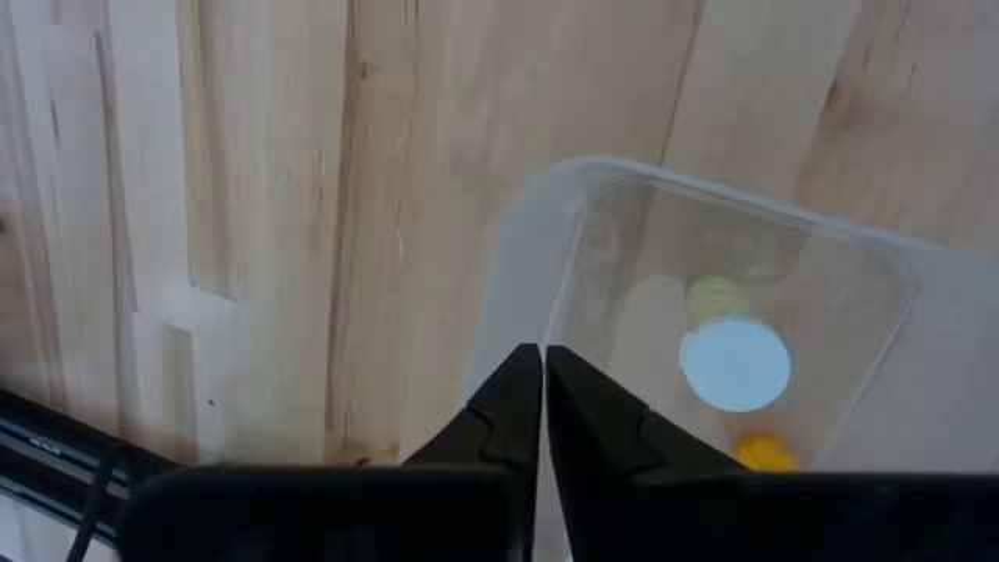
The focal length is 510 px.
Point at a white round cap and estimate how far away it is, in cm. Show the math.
Location: (734, 352)
Opposite edges: (690, 386), (781, 340)
Apparent span = √((781 - 690)² + (386 - 340)²) = 102 px
Real span ≈ 2.7 cm
Depth = focal length · real span / apparent span = 510 · 2.7 / 102 = 13.5 cm
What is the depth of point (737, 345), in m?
0.138
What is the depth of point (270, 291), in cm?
26.5
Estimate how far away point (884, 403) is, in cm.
19.2
